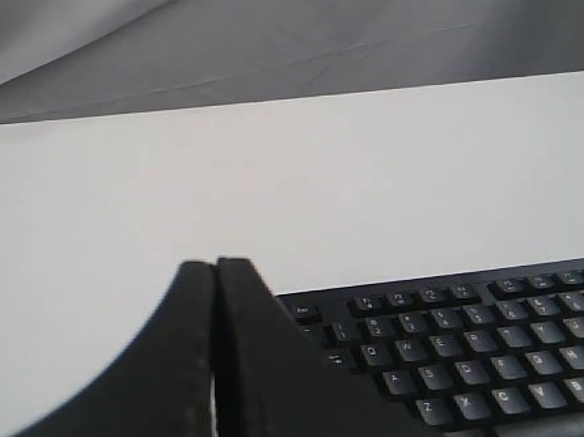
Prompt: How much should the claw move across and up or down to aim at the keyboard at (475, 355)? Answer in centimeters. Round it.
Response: right: 13; down: 14

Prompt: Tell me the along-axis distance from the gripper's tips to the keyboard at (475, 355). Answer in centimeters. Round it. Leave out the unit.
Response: 18

